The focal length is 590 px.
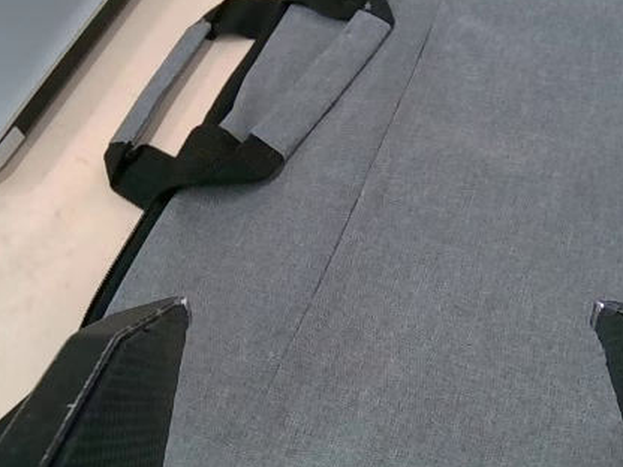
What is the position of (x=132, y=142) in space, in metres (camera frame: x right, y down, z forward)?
(-0.092, -0.046, 0.310)

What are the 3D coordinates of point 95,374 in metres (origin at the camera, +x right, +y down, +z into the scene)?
(-0.026, 0.017, 0.070)

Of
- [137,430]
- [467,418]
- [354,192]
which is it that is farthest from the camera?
[354,192]

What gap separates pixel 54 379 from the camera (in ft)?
0.231

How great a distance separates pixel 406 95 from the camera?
0.950 ft

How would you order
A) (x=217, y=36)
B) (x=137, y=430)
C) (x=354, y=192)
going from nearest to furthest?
1. (x=137, y=430)
2. (x=354, y=192)
3. (x=217, y=36)

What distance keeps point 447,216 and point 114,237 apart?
0.153 m

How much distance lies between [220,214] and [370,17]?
138 millimetres

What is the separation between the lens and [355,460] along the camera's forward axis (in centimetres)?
19.7

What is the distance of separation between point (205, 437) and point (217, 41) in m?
0.236

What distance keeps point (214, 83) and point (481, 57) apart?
0.144m

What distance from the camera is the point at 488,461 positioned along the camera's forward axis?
189 mm

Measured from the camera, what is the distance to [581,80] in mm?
281

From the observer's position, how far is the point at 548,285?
0.221m

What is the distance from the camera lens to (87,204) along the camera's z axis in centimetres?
29.4

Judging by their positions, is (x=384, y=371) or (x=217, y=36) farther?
(x=217, y=36)

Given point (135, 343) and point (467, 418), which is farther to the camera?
point (467, 418)

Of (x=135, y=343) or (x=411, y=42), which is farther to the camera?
(x=411, y=42)

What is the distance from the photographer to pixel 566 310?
0.702 feet

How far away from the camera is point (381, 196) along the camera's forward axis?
25.7 centimetres

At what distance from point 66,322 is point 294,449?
4.67 inches

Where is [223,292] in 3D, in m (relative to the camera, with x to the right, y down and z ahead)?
(-0.036, 0.025, 0.239)

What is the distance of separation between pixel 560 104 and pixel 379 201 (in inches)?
3.98
